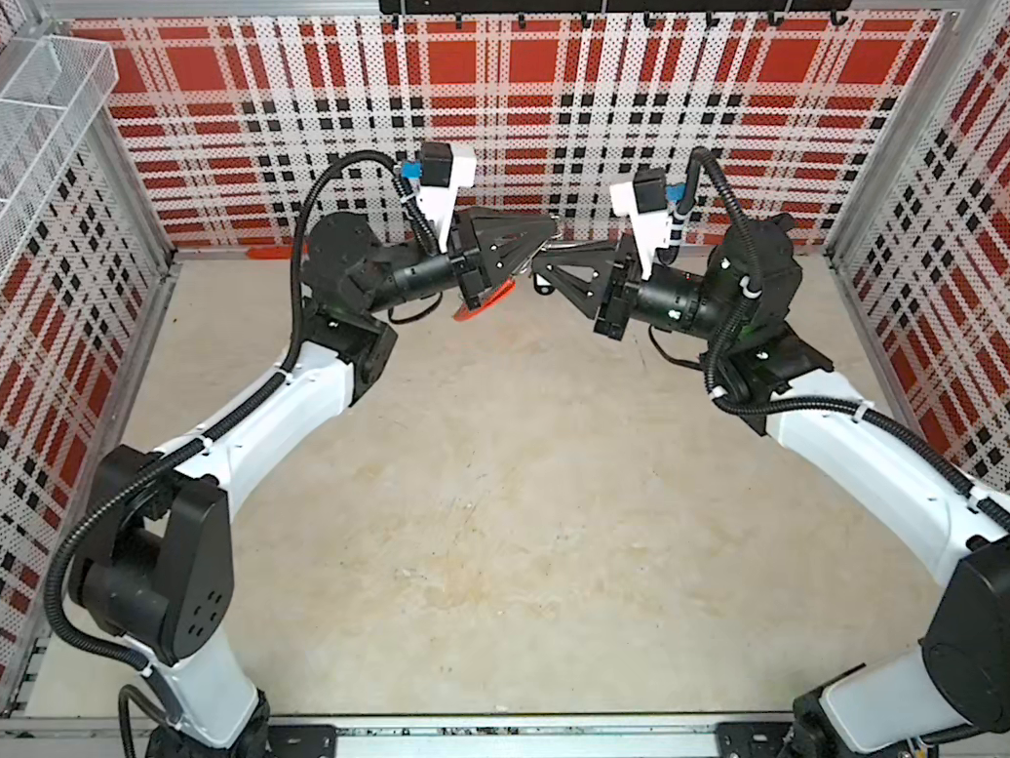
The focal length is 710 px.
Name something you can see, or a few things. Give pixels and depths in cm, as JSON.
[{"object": "black hook rail", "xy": [709, 2], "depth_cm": 91.7}]
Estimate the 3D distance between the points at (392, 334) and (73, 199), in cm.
64.4
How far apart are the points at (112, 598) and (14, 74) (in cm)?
67.1
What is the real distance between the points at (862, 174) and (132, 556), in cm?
116.8
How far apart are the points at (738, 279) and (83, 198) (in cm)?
94.2
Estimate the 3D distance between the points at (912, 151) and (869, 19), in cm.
23.2
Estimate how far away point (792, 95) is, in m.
1.06
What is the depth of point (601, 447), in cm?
100.4
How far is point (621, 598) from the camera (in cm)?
86.7
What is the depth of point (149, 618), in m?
0.47
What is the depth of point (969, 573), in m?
0.43
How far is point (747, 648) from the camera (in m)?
0.83
